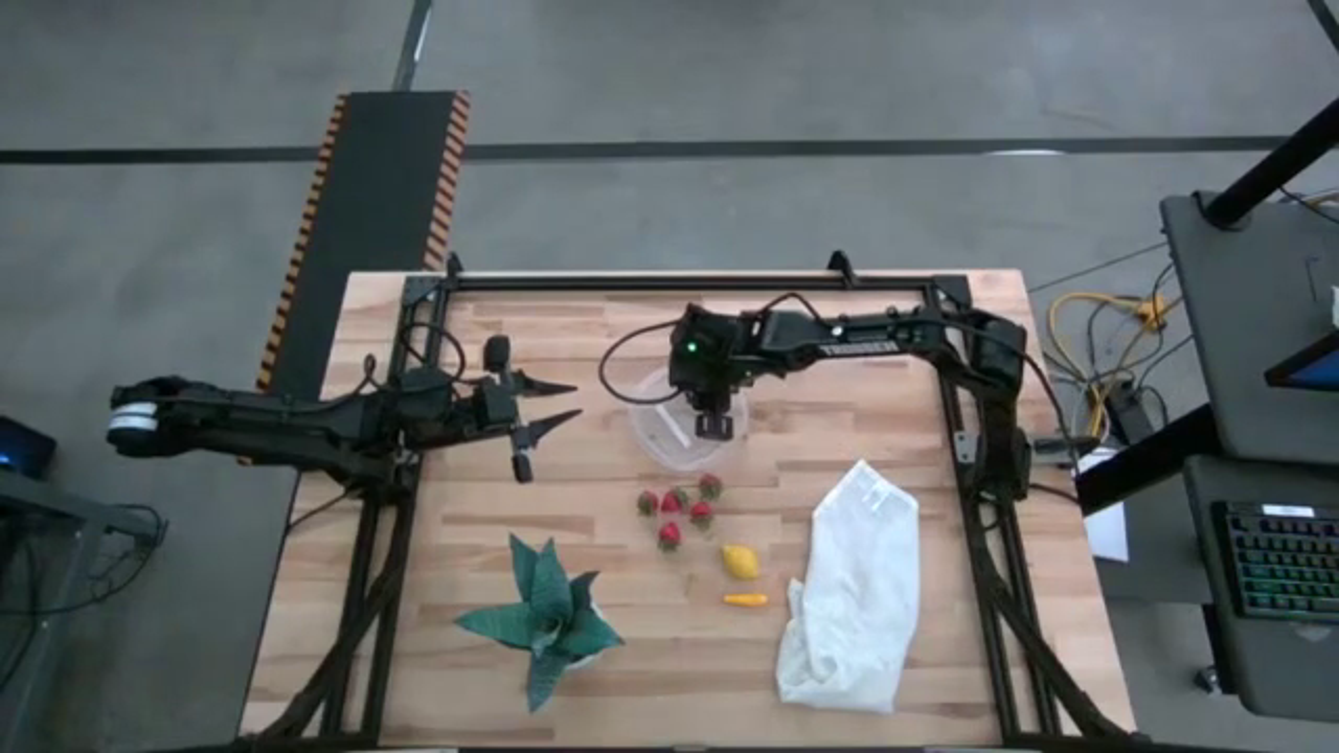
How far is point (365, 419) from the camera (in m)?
0.79
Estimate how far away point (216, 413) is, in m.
0.73
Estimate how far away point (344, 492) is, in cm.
93.4
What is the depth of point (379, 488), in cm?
91.8
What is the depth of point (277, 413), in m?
0.76
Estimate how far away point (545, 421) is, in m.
0.84
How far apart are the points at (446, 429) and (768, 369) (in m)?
0.40
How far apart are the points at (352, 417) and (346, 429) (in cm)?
1.7
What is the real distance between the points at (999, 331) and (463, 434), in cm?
62.5
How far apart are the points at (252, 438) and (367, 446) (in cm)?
16.9
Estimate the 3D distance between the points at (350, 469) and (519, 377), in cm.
26.4
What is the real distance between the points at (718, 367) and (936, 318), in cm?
30.6
